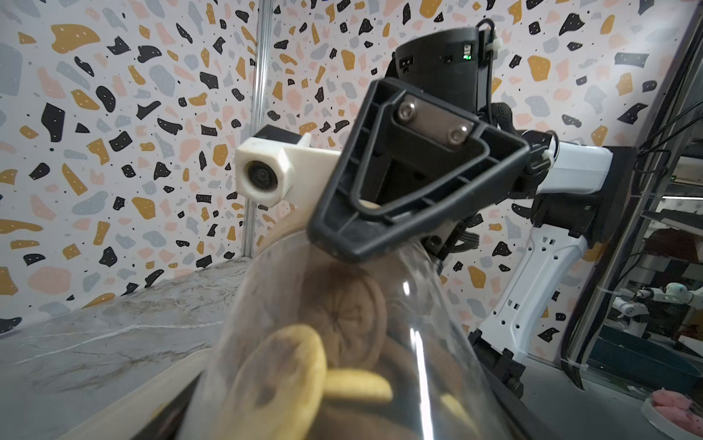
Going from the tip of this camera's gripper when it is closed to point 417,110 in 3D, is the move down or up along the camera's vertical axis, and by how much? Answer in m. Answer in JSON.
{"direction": "up", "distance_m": 0.095}

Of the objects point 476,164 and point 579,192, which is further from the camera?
point 579,192

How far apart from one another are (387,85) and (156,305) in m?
0.660

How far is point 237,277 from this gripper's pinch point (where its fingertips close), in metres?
0.719

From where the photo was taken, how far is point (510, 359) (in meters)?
0.357

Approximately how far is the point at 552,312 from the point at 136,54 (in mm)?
1091

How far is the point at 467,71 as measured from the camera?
0.499ft

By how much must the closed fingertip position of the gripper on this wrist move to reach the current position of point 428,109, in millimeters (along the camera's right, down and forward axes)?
(32, -94, 1)

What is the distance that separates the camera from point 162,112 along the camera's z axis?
1.917ft

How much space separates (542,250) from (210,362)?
446mm

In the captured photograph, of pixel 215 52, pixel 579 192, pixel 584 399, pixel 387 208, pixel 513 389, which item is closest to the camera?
pixel 387 208

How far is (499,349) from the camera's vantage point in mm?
367

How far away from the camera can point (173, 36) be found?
570 mm

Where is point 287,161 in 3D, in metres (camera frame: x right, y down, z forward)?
(-0.036, -0.038, 0.149)

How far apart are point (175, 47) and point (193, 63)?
0.155ft

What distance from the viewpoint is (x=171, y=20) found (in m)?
0.562

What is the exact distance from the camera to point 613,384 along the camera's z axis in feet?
1.962

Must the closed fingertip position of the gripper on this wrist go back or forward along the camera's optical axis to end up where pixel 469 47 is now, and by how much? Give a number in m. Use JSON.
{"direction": "forward", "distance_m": 0.053}

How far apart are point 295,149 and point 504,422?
0.145 metres

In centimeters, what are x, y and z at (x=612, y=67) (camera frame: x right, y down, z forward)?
(57.2, -32.8, 53.2)

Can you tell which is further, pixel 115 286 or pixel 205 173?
pixel 205 173

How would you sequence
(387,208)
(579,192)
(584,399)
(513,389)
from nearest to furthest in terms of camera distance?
(387,208) < (579,192) < (513,389) < (584,399)

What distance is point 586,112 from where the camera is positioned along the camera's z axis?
556 millimetres

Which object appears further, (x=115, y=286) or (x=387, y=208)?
(x=115, y=286)

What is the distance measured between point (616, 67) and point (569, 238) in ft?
1.510

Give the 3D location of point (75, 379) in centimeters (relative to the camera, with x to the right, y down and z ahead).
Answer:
(-40.4, 20.8, 36.4)

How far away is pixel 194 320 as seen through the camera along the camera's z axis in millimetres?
526
